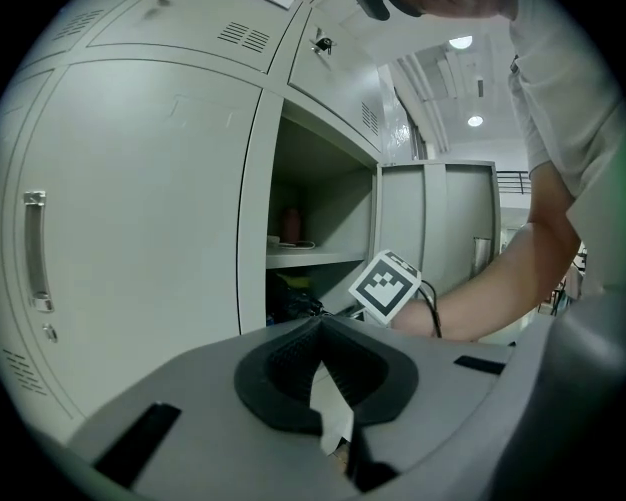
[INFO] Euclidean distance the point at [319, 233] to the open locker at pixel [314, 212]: 8.0 cm
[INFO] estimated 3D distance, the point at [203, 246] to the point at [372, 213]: 33.0 cm
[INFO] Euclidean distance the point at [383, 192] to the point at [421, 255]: 16.4 cm
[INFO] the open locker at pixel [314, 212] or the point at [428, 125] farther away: The point at [428, 125]
